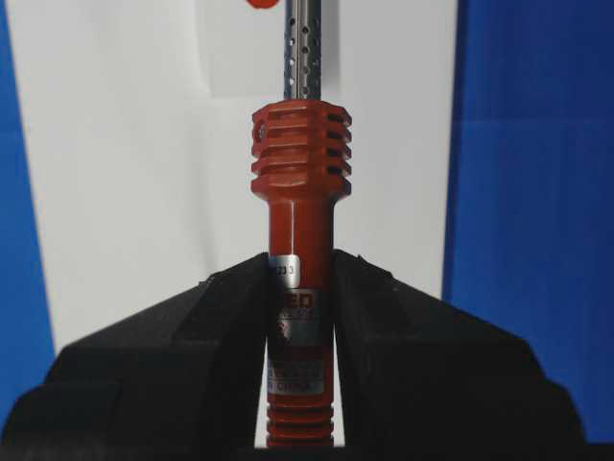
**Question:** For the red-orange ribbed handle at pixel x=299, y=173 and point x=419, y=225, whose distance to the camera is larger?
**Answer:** Point x=419, y=225.

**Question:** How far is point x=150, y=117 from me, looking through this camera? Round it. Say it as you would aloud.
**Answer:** Thirty-three centimetres.

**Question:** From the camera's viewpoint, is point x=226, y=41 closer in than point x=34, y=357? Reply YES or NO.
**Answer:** YES.

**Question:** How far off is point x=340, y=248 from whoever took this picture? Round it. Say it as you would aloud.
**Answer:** Thirty-six centimetres.

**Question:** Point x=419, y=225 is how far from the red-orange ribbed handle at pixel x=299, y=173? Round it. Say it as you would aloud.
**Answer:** Twenty-three centimetres.

